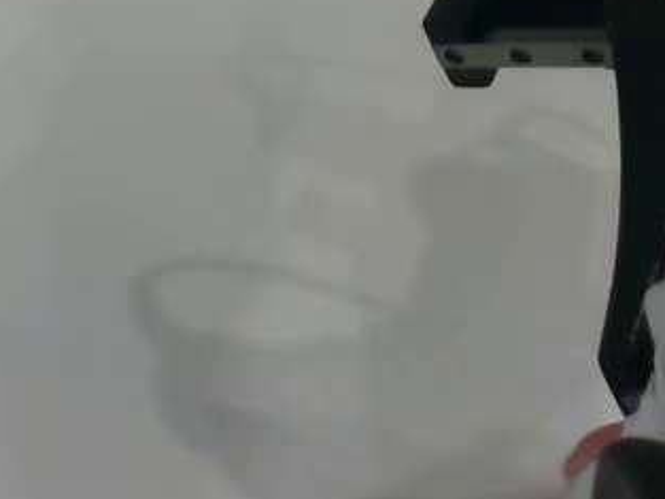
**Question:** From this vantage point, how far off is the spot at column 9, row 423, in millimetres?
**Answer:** It's about 301 millimetres away.

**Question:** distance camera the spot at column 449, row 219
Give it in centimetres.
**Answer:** 40.0 centimetres or so.

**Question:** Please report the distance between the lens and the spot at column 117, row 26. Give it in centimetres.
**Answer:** About 44.5 centimetres.

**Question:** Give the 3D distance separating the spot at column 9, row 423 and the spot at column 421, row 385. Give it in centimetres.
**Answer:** Roughly 10.7 centimetres in a straight line.

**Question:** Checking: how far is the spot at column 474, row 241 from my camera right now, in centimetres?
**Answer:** It's roughly 39.5 centimetres from the lens.

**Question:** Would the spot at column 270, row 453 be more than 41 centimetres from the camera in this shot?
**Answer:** no

